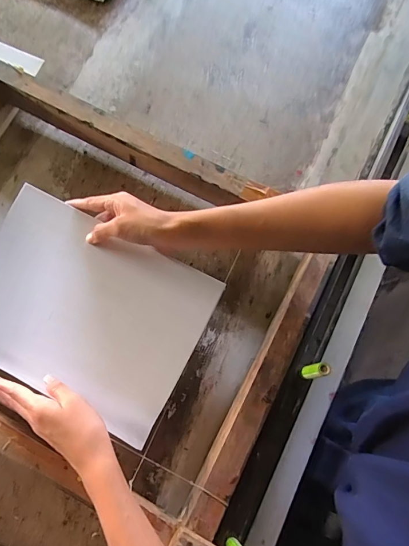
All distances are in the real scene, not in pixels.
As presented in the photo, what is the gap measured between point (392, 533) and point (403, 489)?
0.088 ft

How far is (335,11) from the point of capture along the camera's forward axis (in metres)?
0.667

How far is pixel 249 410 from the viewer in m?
0.371

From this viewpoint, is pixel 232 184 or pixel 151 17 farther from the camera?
pixel 151 17

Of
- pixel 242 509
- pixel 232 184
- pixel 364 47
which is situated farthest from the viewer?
pixel 364 47

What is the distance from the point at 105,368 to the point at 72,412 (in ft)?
0.266

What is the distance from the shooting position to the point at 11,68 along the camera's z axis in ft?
1.563

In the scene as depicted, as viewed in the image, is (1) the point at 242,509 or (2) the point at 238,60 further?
(2) the point at 238,60

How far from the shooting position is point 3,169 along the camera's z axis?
0.474 meters

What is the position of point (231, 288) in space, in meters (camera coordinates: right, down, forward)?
(0.028, 0.024, 0.470)

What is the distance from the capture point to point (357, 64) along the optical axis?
631 millimetres

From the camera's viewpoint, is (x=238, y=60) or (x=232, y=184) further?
(x=238, y=60)

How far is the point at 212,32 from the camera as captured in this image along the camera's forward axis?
2.018 feet

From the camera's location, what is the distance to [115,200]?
415 mm

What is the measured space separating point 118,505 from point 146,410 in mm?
116

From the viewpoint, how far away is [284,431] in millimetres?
383

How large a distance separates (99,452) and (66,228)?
0.256 metres

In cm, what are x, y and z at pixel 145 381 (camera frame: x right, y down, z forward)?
(-6.9, 12.4, 39.4)

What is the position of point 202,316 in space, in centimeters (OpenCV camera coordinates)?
(-0.7, 5.4, 42.6)

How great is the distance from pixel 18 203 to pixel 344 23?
0.564m

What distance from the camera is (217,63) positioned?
0.601 meters

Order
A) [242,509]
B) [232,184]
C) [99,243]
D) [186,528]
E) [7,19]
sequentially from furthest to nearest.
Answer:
[7,19], [232,184], [99,243], [242,509], [186,528]

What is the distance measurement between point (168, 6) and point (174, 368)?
0.559m
